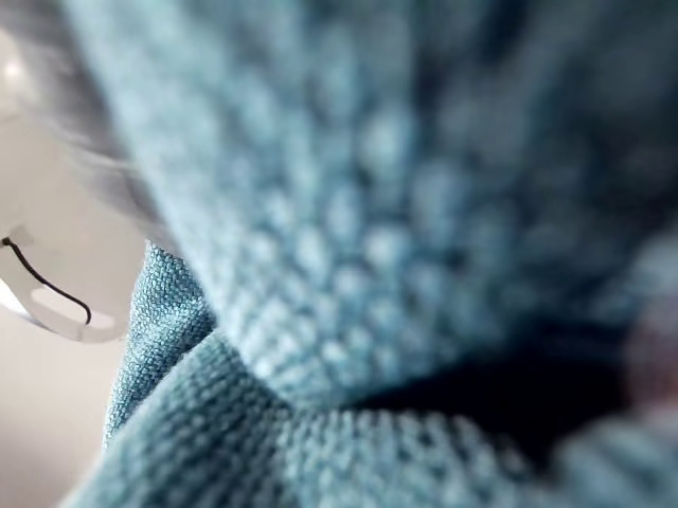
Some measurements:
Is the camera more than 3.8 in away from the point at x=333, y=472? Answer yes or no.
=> No
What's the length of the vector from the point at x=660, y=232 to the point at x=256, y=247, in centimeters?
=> 6.4 cm
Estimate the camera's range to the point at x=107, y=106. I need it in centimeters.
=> 5.5 cm
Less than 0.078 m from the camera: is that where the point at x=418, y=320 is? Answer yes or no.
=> Yes
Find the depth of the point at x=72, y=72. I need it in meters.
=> 0.052 m
